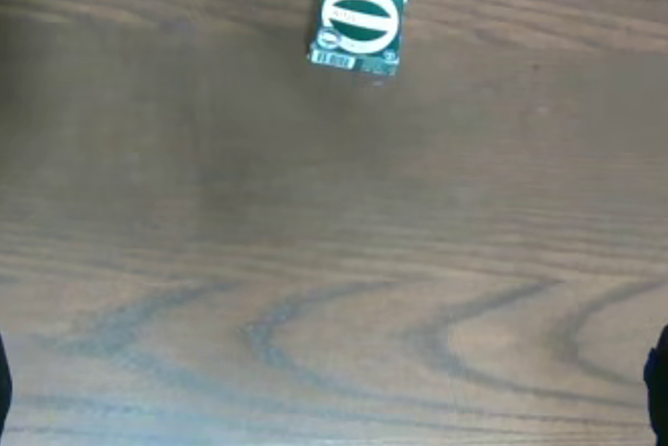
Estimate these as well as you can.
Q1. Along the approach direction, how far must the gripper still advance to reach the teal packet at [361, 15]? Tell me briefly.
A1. About 15.7 inches, forward only.

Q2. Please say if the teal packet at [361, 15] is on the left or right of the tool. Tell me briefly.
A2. Looks like right.

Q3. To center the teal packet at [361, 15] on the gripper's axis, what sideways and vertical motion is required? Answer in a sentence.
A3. Move the gripper 1.1 inches to the right and 2.6 inches down.

